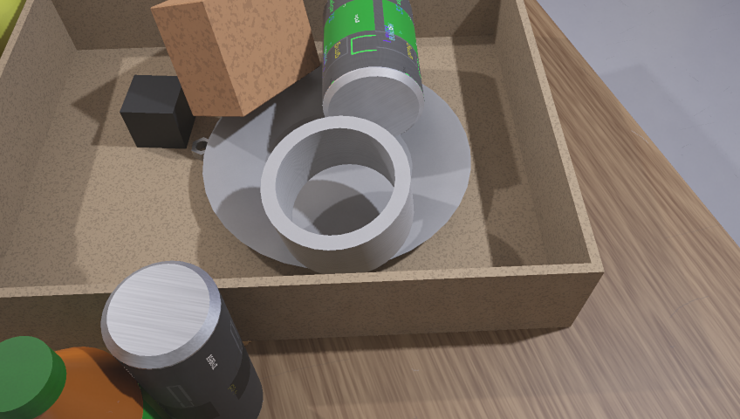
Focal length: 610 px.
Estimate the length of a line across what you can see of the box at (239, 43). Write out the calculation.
True span: about 11.2 cm
Edges: (175, 70), (307, 17)
Span in pixels = sqrt((307 - 175)^2 + (70 - 17)^2) = 142 px
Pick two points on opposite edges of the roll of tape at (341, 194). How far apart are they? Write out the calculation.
True span: about 9.2 cm
Edges: (263, 202), (411, 188)
Span in pixels = sqrt((411 - 263)^2 + (202 - 188)^2) = 149 px
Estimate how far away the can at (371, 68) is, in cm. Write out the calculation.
True span: about 6.9 cm
Edges: (323, 68), (419, 68)
Span in pixels = 419 - 323 = 96 px
Distance from the camera = focal length * true span / span in pixels = 610 * 6.9 / 96 = 43.8 cm
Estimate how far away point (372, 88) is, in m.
0.426
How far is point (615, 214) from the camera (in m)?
0.462
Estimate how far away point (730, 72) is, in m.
1.512
